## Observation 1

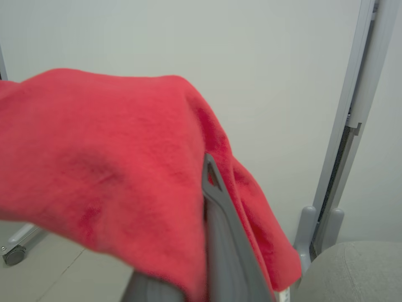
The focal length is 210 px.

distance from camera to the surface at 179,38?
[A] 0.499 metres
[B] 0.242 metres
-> [A] 0.499 metres
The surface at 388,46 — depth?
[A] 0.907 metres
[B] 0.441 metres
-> [B] 0.441 metres
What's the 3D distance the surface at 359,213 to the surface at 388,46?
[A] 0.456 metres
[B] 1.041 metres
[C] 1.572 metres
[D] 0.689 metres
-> [A] 0.456 metres
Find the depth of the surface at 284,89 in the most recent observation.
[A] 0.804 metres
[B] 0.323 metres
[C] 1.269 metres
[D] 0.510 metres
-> [D] 0.510 metres
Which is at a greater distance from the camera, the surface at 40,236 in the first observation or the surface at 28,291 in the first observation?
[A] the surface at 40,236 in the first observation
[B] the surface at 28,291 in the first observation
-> [A] the surface at 40,236 in the first observation
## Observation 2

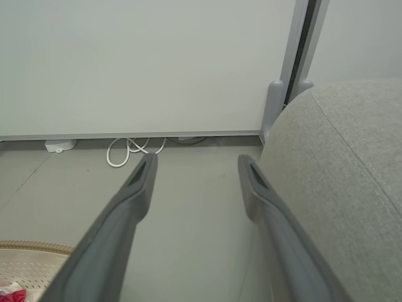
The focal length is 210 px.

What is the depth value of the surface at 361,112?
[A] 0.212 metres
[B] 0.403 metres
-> [A] 0.212 metres
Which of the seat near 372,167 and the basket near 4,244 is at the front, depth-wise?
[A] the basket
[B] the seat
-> [B] the seat
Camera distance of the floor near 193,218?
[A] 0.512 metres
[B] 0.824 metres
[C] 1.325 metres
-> [A] 0.512 metres
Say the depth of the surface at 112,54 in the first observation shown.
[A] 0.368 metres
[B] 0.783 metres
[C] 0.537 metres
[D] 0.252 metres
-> [C] 0.537 metres
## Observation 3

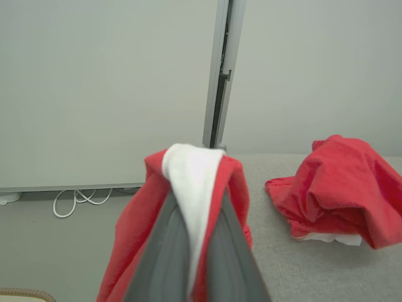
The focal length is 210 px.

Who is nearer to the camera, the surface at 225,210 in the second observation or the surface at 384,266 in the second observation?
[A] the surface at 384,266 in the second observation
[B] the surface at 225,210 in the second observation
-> [A] the surface at 384,266 in the second observation
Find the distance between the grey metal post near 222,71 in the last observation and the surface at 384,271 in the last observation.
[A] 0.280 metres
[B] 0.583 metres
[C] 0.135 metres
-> [B] 0.583 metres
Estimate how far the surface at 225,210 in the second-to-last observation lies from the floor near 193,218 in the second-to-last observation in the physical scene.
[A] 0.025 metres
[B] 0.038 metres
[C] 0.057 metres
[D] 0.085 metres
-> [D] 0.085 metres
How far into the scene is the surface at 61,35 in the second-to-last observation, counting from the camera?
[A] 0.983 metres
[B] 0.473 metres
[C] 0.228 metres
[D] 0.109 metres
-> [B] 0.473 metres
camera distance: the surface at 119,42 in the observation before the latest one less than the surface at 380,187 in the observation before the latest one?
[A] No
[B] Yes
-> [A] No
